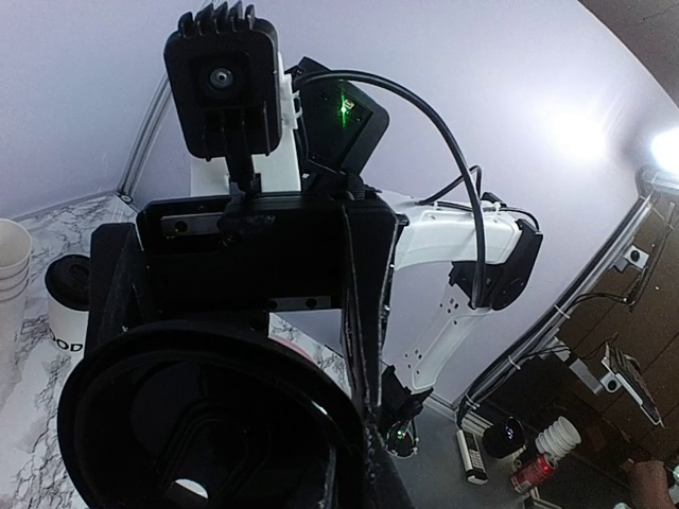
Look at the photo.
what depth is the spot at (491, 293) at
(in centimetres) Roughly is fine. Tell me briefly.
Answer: The spot at (491, 293) sits about 40cm away.
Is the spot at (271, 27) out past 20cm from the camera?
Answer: Nope.
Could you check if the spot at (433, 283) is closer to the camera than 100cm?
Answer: Yep.
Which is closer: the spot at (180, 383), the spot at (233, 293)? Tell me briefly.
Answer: Should be the spot at (180, 383).
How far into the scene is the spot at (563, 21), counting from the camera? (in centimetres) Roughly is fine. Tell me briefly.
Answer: Close to 53cm.
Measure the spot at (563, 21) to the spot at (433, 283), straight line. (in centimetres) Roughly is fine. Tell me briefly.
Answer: About 64cm, straight-line.
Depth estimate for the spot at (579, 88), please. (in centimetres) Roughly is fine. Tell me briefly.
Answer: 57cm from the camera.
